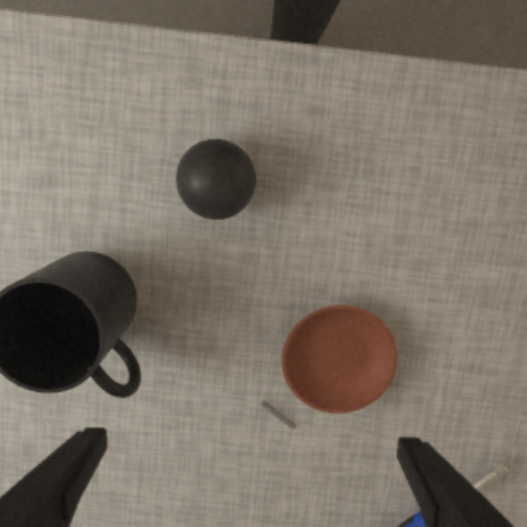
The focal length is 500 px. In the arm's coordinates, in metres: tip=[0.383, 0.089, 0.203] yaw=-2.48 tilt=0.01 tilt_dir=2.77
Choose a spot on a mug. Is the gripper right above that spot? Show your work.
Mug: at (62, 328)
Going straight down, the gripper lands at: (256, 252)
Error right in the picture ≈ -0.164 m
Error up in the picture ≈ -0.071 m
Picture right, in the arm's axes = (cos(yaw), sin(yaw)) = (cos(-2.48), sin(-2.48)) = (-0.789, -0.614)
Picture up, in the arm's axes = (-sin(yaw), cos(yaw)) = (0.614, -0.789)
Move = error right × picture right + error up × picture up = -0.164 × (-0.789, -0.614) + (-0.071) × (0.614, -0.789) = (0.086, 0.157) m
Target = tip + move = (0.383, 0.089) + (0.086, 0.157) = (0.469, 0.246) m
Length of the move = √(0.086² + 0.157²) = 0.179 m
Lined up (within 0.02 m)? 0.179 ≥ 0.02, so no
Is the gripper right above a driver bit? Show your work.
Driver bit: at (278, 415)
Going straight down, the gripper lands at: (256, 252)
Error right in the picture ≈ 0.025 m
Error up in the picture ≈ -0.145 m
Picture right, in the arm's axes = (cos(yaw), sin(yaw)) = (cos(-2.48), sin(-2.48)) = (-0.789, -0.614)
Picture up, in the arm's axes = (-sin(yaw), cos(yaw)) = (0.614, -0.789)
Move = error right × picture right + error up × picture up = 0.025 × (-0.789, -0.614) + (-0.145) × (0.614, -0.789) = (-0.109, 0.099) m
Target = tip + move = (0.383, 0.089) + (-0.109, 0.099) = (0.274, 0.188) m
Length of the move = √((-0.109)² + 0.099²) = 0.147 m
Lined up (within 0.02 m)? 0.147 ≥ 0.02, so no
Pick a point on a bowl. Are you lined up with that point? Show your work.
Bowl: at (340, 359)
Going straight down, the gripper lands at: (256, 252)
Error right in the picture ≈ 0.076 m
Error up in the picture ≈ -0.091 m
Picture right, in the arm's axes = (cos(yaw), sin(yaw)) = (cos(-2.48), sin(-2.48)) = (-0.789, -0.614)
Picture up, in the arm's axes = (-sin(yaw), cos(yaw)) = (0.614, -0.789)
Move = error right × picture right + error up × picture up = 0.076 × (-0.789, -0.614) + (-0.091) × (0.614, -0.789) = (-0.116, 0.025) m
Target = tip + move = (0.383, 0.089) + (-0.116, 0.025) = (0.267, 0.114) m
Length of the move = √((-0.116)² + 0.025²) = 0.119 m
Lined up (within 0.02 m)? 0.119 ≥ 0.02, so no
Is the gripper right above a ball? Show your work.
Ball: at (215, 179)
Going straight down, the gripper lands at: (256, 252)
Error right in the picture ≈ -0.030 m
Error up in the picture ≈ 0.063 m
Picture right, in the arm's axes = (cos(yaw), sin(yaw)) = (cos(-2.48), sin(-2.48)) = (-0.789, -0.614)
Picture up, in the arm's axes = (-sin(yaw), cos(yaw)) = (0.614, -0.789)
Move = error right × picture right + error up × picture up = -0.030 × (-0.789, -0.614) + 0.063 × (0.614, -0.789) = (0.062, -0.031) m
Target = tip + move = (0.383, 0.089) + (0.062, -0.031) = (0.445, 0.058) m
Length of the move = √(0.062² + (-0.031)²) = 0.069 m
Lined up (within 0.02 m)? 0.069 ≥ 0.02, so no
